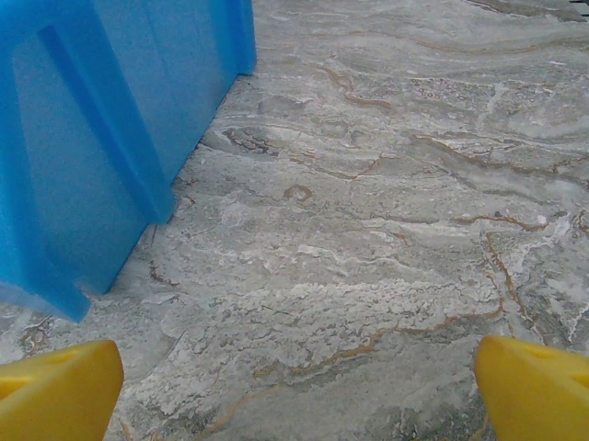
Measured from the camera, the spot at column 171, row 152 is 18.7 centimeters away.
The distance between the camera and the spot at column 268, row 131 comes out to 22.4 centimeters.
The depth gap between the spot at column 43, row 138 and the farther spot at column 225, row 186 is 9.0 centimeters.
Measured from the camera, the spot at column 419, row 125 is 22.4 centimeters away.
